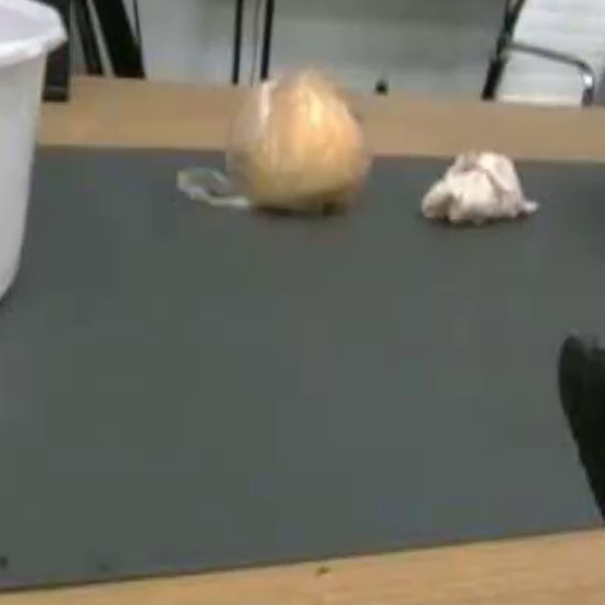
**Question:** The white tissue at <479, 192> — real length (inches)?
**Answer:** Roughly 2.5 in.

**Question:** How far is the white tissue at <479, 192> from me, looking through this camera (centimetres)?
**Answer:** Roughly 51.1 cm from the viewpoint.

